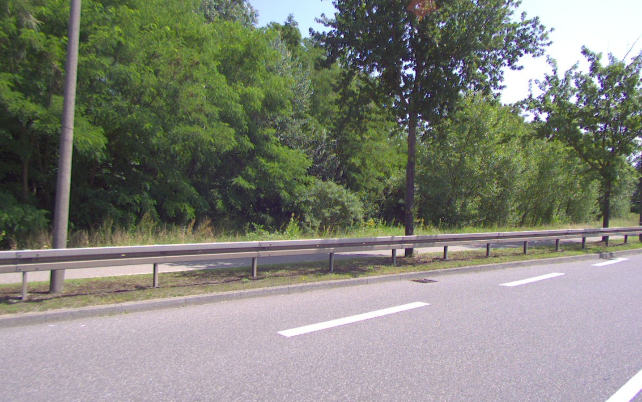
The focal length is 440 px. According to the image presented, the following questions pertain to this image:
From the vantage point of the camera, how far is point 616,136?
62.7ft

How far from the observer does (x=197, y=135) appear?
14864mm

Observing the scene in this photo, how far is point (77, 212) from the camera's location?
1388 centimetres

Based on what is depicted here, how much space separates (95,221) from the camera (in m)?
14.5

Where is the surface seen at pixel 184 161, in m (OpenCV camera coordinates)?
(-6.43, -1.80, 20.72)

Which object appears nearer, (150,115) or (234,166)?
(150,115)

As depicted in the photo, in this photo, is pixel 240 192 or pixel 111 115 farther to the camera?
pixel 240 192

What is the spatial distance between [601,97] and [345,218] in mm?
11833

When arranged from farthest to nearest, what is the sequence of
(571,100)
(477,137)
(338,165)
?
(477,137) > (338,165) > (571,100)

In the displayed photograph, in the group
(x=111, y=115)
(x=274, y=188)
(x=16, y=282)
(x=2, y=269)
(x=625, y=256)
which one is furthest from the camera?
(x=274, y=188)

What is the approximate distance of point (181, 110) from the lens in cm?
1345

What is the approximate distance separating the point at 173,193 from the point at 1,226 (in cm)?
601

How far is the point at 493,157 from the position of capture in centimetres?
2418

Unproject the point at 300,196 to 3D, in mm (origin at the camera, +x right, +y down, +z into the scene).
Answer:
(-886, -156, 19316)

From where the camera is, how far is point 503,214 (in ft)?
87.7

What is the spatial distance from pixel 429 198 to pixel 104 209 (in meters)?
16.6

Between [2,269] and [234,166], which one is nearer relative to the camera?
[2,269]

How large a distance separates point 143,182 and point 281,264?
6905 mm

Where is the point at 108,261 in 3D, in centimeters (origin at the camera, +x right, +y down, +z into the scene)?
(-340, 93, 693)

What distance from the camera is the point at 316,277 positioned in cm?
894

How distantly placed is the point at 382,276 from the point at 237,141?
385 inches

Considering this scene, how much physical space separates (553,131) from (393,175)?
792 centimetres

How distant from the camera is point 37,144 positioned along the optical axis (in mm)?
14205
